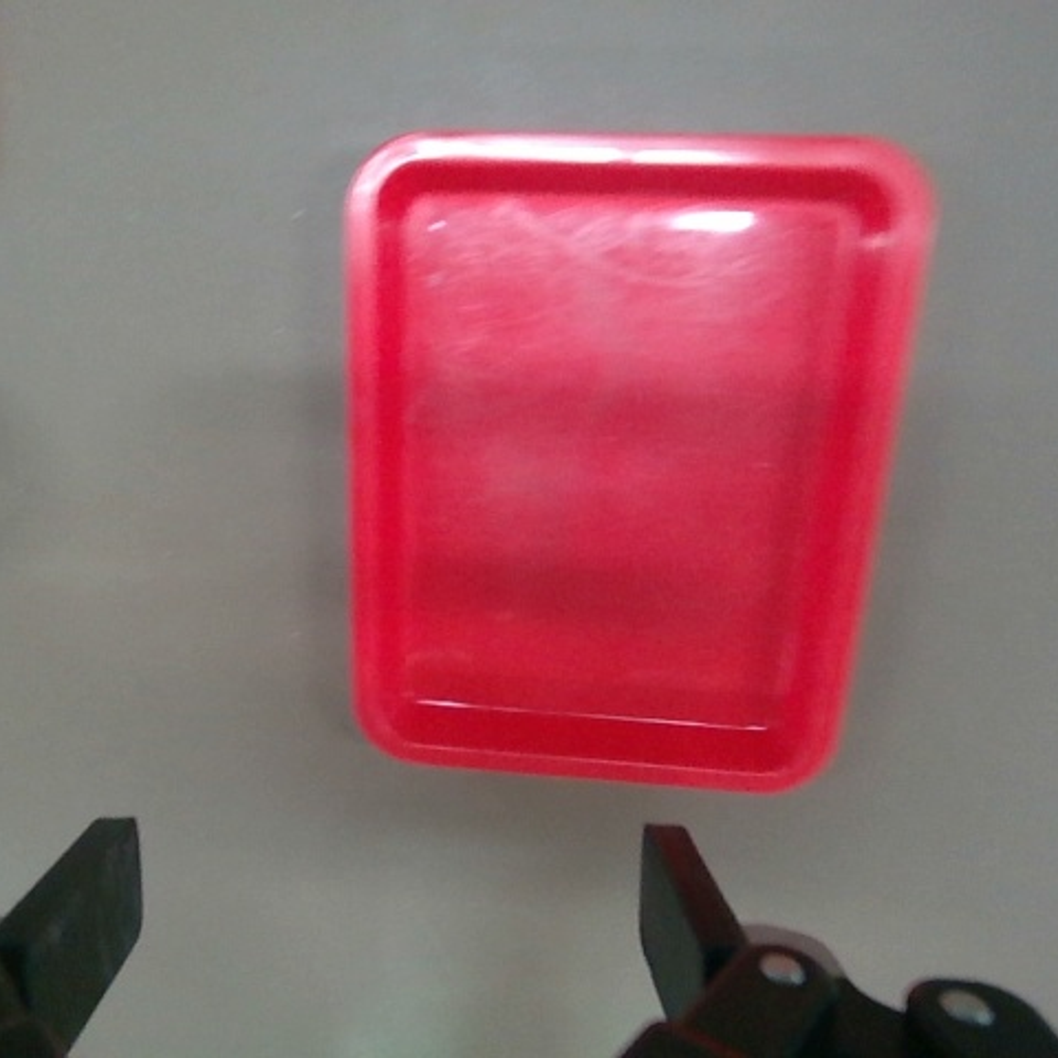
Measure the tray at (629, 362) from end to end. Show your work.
Real span ≈ 32.7 cm
Edges: (634, 778), (639, 136)
Apparent span = √((639 − 634)² + (778 − 136)²) = 642 px
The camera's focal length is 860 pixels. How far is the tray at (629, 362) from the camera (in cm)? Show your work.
Distance from the camera = focal length × real span ÷ apparent span = 860 × 32.7 ÷ 642 = 43.8 cm
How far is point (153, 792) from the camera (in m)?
0.555
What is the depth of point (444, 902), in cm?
55.2
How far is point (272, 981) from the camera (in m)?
0.591
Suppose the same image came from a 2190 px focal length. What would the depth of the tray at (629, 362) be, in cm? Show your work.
Distance from the camera = focal length × real span ÷ apparent span = 2190 × 32.7 ÷ 642 = 111.5 cm
